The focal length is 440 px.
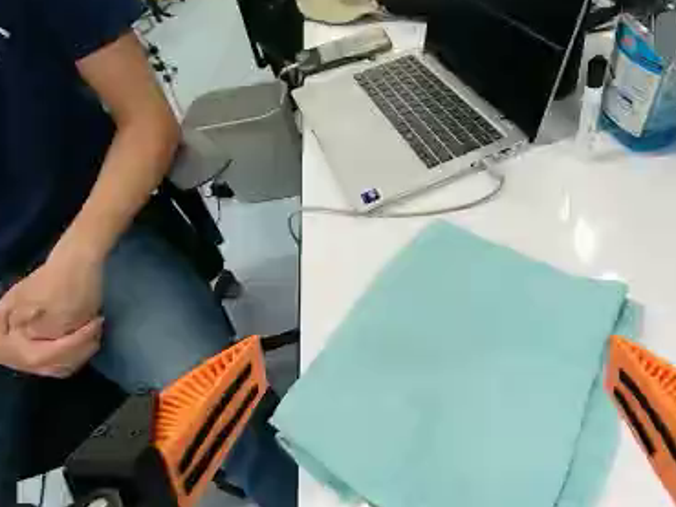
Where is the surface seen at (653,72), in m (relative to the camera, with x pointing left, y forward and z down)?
(-0.305, 0.372, -0.178)

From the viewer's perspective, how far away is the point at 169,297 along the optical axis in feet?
2.343

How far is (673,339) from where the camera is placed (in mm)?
295

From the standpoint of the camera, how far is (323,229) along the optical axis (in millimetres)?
486

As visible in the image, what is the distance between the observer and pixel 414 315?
1.218 feet

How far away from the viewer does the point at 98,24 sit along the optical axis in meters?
0.686

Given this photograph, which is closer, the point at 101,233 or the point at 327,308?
the point at 327,308

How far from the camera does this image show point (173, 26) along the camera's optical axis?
3.586 m

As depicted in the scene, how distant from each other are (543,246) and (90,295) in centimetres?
56.8

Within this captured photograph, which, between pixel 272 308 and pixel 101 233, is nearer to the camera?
pixel 101 233

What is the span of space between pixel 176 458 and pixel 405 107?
53.6cm

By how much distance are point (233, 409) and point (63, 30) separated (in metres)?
0.695

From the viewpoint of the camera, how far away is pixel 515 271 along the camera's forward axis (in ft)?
1.198

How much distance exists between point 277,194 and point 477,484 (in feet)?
5.232

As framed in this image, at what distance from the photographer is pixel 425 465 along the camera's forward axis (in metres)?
0.287

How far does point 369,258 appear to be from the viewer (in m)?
0.441

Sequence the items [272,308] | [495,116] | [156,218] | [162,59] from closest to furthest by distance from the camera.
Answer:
1. [495,116]
2. [156,218]
3. [272,308]
4. [162,59]

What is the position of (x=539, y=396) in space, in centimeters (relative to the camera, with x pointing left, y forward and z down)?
(-14.6, 29.8, 10.5)

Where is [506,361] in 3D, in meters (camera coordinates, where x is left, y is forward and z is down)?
(-0.130, 0.322, 0.084)

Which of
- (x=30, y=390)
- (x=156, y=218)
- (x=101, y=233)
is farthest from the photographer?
(x=156, y=218)

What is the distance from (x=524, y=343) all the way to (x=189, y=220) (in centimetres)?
86.4

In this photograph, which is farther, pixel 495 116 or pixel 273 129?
pixel 273 129

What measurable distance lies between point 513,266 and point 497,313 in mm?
51
